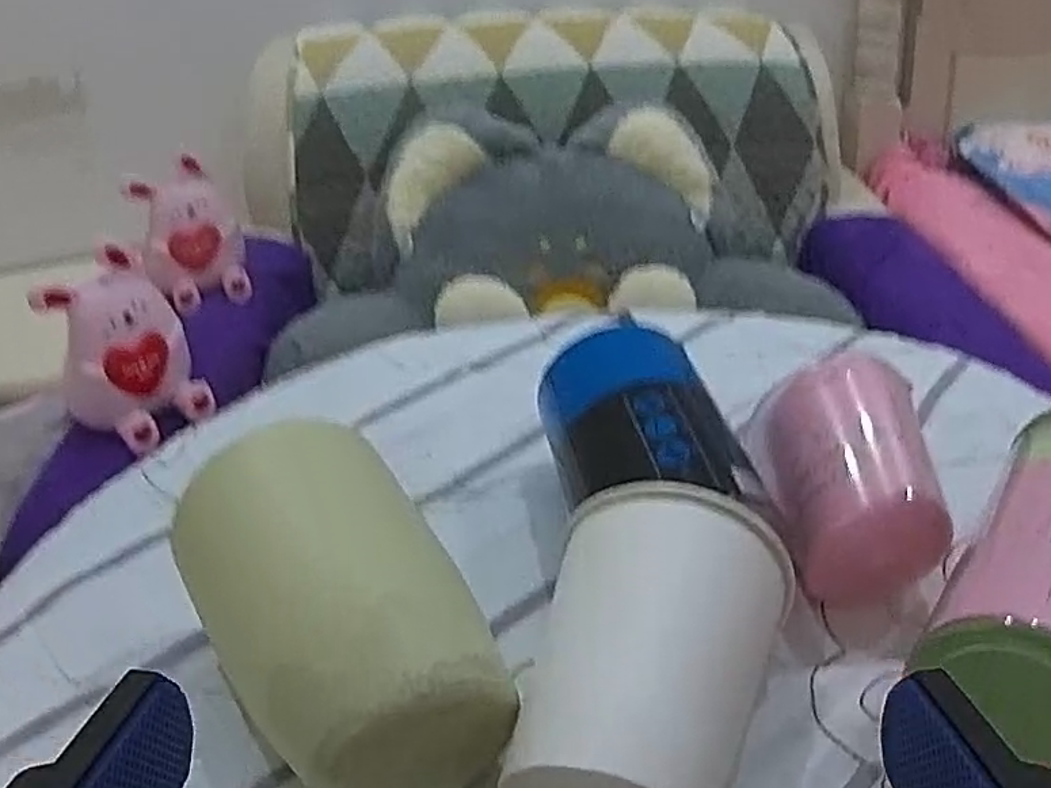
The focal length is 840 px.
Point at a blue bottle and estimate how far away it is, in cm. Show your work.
Location: (638, 411)
Endpoints: (552, 448), (710, 397)
Size in the image = sqrt((710 - 552)^2 + (448 - 397)^2) = 166 px
Physical size ≈ 5.8 cm
Depth = focal length * physical size / size in the image = 840 * 5.8 / 166 = 29.3 cm
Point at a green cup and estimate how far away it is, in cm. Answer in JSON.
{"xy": [339, 615], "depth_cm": 20.2}
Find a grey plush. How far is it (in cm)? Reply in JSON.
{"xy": [549, 235], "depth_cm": 85.8}
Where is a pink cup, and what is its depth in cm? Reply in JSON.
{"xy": [855, 479], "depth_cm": 25.6}
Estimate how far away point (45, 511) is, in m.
0.554
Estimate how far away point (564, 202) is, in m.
0.858
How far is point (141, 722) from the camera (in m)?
0.095
